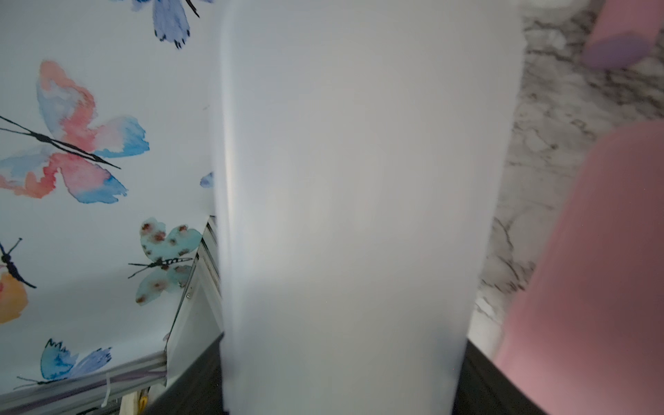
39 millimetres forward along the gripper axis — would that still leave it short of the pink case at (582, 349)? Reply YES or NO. NO
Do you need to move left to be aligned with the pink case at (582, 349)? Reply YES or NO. NO
